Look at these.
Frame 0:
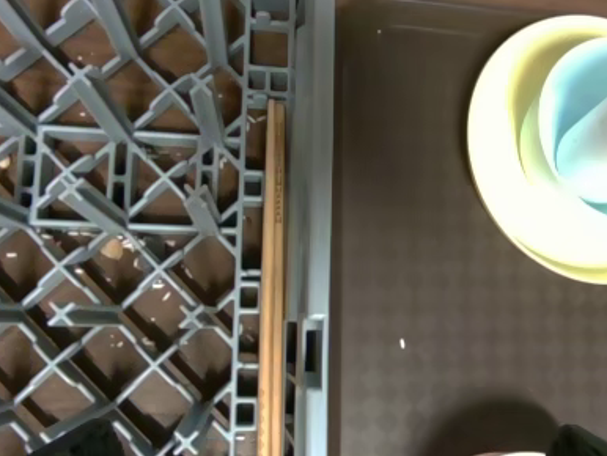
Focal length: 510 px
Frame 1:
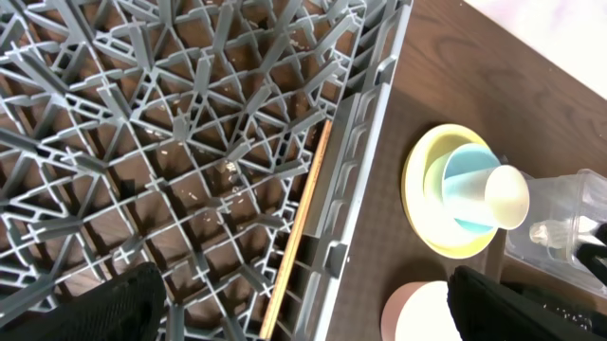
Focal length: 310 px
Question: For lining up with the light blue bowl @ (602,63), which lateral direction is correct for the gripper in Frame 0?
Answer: right

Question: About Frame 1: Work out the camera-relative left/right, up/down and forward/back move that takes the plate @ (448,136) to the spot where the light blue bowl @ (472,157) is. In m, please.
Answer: right by 0.022 m / down by 0.030 m / back by 0.024 m

